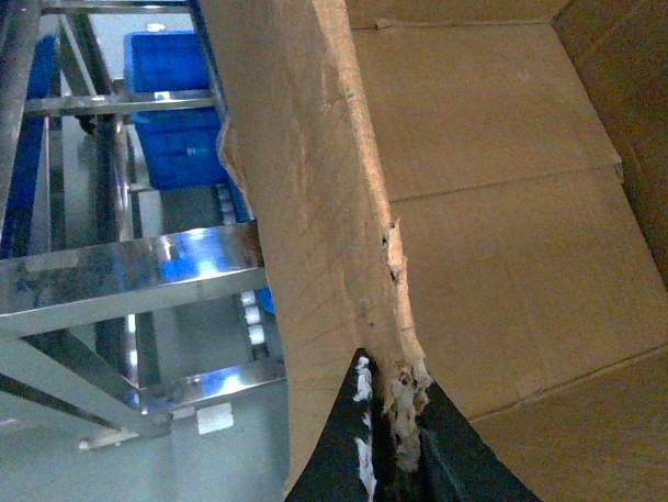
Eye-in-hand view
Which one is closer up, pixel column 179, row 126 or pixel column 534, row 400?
Pixel column 534, row 400.
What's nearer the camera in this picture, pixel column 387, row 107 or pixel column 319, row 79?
Pixel column 319, row 79.
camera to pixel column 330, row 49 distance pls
Roughly 88 millimeters.
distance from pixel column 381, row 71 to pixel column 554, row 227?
Roughly 171 millimeters.
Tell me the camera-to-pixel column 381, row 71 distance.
Roughly 326 millimeters.
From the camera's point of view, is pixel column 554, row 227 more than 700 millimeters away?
Nope.
